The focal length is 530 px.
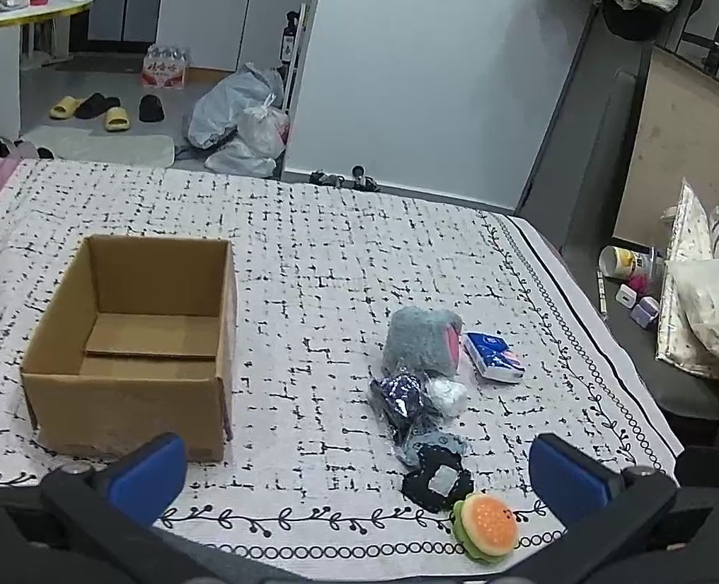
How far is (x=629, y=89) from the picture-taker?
869mm

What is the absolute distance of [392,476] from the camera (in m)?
0.434

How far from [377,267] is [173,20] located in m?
2.476

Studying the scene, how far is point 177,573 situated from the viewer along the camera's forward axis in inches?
2.38

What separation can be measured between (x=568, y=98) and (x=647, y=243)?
969mm

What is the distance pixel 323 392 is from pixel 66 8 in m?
0.895

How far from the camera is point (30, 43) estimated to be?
251.3 cm

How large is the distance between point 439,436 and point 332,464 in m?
0.105

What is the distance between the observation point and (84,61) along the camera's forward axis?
2734 mm

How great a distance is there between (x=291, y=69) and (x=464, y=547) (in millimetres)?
1798

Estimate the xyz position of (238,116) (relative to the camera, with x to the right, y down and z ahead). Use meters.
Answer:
(-0.427, -0.621, 1.759)

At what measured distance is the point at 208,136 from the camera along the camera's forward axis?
1821mm

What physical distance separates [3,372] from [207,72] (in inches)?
103.49

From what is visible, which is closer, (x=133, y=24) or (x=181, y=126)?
(x=181, y=126)

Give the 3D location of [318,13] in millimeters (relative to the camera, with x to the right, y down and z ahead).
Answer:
(-127, -879, 1495)

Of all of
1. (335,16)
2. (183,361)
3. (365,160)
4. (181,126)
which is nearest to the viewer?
(183,361)

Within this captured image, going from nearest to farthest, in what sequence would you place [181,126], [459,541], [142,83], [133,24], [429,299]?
[459,541]
[429,299]
[181,126]
[142,83]
[133,24]

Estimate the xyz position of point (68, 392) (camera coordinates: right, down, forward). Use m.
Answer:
(-0.203, 0.069, 0.324)

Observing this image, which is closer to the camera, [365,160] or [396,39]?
[396,39]

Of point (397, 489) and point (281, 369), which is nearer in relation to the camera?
point (397, 489)

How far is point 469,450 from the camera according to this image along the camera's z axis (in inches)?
18.92

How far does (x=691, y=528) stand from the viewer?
0.074m

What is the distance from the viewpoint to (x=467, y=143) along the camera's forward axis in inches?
71.81
